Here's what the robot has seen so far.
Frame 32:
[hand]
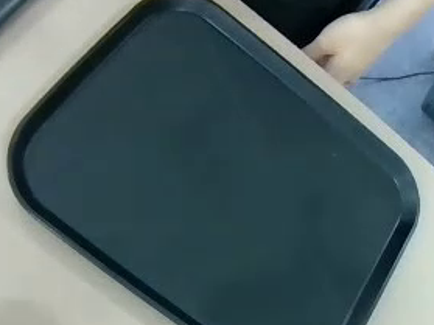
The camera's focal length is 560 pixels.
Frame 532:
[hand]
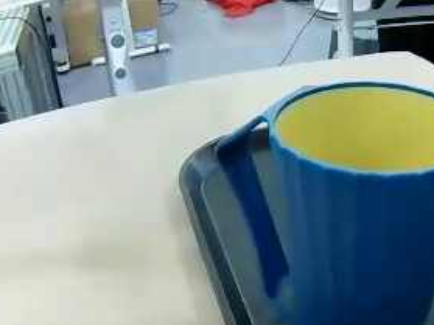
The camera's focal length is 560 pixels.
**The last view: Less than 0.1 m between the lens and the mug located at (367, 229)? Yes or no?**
No.

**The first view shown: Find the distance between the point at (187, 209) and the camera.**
Roughly 0.481 m.

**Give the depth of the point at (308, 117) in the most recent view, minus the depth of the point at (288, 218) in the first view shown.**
-0.281 m.

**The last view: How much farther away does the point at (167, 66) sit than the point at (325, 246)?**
Roughly 2.972 m.

